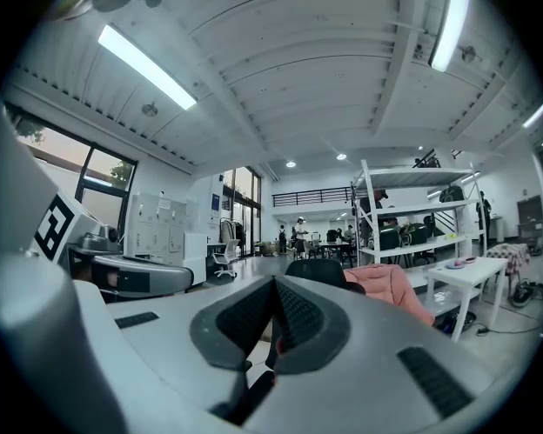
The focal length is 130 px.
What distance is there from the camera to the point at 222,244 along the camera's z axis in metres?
3.210

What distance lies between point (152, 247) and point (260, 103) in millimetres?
2626

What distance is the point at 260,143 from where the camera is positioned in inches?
79.57

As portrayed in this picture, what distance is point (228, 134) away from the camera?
191.1 cm

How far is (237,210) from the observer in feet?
16.664

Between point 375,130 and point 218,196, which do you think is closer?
point 375,130

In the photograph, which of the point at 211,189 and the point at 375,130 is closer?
the point at 375,130

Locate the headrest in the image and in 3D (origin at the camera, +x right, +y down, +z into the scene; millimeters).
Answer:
(318, 271), at (256, 305, 678)

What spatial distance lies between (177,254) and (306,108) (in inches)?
123.21

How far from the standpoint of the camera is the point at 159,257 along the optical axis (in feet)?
5.678

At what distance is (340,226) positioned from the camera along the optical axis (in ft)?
19.229

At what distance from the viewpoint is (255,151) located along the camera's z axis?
7.572ft

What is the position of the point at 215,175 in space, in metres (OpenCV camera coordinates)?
(-1.692, -1.245, 3.663)

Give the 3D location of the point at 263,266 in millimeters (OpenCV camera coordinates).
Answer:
(-250, 1503, 3855)

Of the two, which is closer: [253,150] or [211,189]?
[253,150]

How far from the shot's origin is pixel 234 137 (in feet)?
6.566

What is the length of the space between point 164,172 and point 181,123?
1135 mm

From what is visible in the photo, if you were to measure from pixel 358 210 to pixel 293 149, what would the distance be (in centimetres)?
146.6
